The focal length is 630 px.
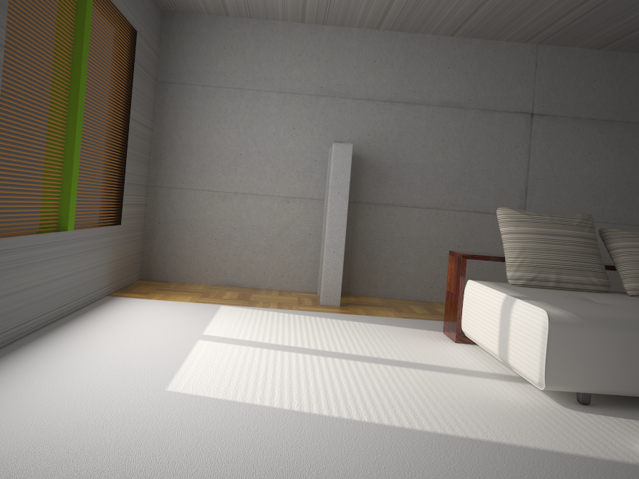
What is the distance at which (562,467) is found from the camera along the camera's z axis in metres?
2.69

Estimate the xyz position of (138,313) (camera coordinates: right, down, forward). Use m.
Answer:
(-1.49, 0.61, 5.23)

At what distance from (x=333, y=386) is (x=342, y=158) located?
330cm

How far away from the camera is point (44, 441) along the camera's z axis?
2483 mm

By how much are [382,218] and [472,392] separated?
154 inches

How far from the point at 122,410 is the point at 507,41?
632cm

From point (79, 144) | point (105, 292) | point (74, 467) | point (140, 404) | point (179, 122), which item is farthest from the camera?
point (179, 122)

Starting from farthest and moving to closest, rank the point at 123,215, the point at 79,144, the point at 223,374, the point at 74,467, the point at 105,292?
1. the point at 123,215
2. the point at 105,292
3. the point at 79,144
4. the point at 223,374
5. the point at 74,467

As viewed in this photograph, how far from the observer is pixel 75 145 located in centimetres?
471

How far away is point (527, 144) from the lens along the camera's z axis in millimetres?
7511

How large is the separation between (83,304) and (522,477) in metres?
3.91

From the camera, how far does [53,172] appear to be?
470 centimetres

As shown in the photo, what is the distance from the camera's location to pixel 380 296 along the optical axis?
752 cm

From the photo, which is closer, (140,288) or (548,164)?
(140,288)

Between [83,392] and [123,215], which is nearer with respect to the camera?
[83,392]

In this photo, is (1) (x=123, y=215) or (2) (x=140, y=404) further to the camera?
(1) (x=123, y=215)

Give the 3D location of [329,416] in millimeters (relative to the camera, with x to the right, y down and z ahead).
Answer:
(45, 841, 3076)

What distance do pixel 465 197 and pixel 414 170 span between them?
2.25 feet

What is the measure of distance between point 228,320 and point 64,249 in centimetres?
142

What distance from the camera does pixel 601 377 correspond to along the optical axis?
11.7ft

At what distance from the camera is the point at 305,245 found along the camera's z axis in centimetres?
744

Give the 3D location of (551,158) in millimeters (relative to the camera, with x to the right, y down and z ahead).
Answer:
(2763, -965, 7538)

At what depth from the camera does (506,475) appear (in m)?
2.56
